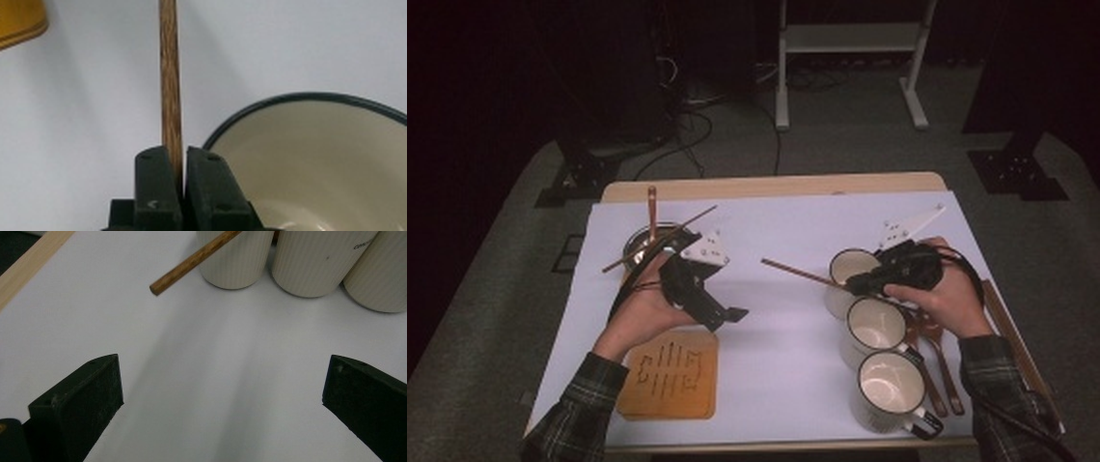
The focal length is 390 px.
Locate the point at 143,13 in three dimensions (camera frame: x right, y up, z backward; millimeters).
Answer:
(-49, 81, -310)

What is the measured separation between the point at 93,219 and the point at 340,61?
7.69 inches

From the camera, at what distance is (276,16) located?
30.9cm

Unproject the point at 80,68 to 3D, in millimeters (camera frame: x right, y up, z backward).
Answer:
(-90, 35, -277)

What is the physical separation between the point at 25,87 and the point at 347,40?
0.759 ft

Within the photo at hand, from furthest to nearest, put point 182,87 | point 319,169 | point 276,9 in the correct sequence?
1. point 276,9
2. point 182,87
3. point 319,169

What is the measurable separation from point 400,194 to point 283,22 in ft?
0.603

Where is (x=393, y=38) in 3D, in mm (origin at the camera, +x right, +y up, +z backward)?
(129, 52, -298)

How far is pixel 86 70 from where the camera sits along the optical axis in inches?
10.88

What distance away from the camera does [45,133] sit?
245mm

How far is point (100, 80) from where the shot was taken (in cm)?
27.1

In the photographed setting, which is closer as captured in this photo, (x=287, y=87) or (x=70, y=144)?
(x=70, y=144)

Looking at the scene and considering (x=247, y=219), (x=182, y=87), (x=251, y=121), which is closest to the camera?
(x=247, y=219)

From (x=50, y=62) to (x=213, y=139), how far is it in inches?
8.02

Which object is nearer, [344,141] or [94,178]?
[344,141]

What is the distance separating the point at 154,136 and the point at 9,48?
5.58 inches

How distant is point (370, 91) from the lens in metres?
0.270

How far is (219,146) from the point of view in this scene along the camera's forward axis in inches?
5.24

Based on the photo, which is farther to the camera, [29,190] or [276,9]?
[276,9]

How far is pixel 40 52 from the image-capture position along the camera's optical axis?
285mm

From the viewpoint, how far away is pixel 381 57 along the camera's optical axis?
28.7cm

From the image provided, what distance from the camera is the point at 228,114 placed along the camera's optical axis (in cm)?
25.7

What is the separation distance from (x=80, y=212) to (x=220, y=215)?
166 mm
